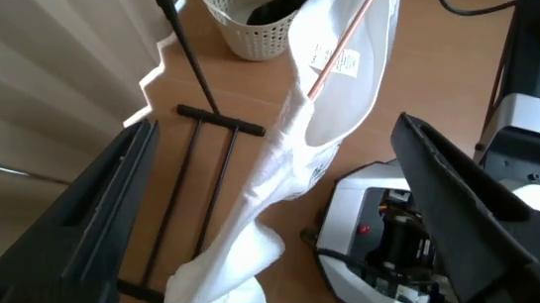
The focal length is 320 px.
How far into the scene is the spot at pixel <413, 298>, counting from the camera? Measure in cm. 98.9 cm
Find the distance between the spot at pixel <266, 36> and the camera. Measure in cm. 123.7 cm
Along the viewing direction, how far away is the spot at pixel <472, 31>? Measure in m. 1.506 m
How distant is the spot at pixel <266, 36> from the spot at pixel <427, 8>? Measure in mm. 851 mm
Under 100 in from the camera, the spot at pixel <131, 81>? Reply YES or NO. YES
